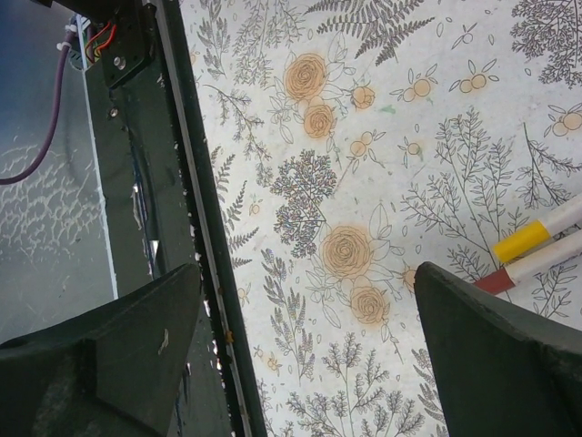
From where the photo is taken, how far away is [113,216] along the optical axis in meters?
0.438

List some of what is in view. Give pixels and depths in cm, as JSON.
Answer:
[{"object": "black rail", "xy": [175, 182], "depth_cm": 39.4}]

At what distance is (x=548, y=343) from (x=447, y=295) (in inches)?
1.65

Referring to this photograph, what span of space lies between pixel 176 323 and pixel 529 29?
0.264m

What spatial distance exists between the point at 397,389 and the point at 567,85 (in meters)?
0.219

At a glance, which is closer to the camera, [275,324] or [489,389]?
[489,389]

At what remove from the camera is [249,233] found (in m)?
0.341

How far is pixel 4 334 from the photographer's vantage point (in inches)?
21.66

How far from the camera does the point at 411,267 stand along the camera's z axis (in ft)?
0.870

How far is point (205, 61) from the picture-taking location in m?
0.386

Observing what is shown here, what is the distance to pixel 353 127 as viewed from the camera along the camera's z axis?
0.297 metres

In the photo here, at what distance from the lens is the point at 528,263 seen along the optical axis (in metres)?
0.218

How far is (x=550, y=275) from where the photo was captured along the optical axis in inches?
8.71

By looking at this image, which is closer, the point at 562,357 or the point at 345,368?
the point at 562,357

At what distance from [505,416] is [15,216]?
2.109 feet

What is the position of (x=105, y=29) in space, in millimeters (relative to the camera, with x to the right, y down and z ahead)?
(-211, -216, 459)

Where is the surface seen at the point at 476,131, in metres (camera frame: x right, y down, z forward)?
(0.120, -0.056, 0.250)

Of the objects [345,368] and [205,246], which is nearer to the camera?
[345,368]
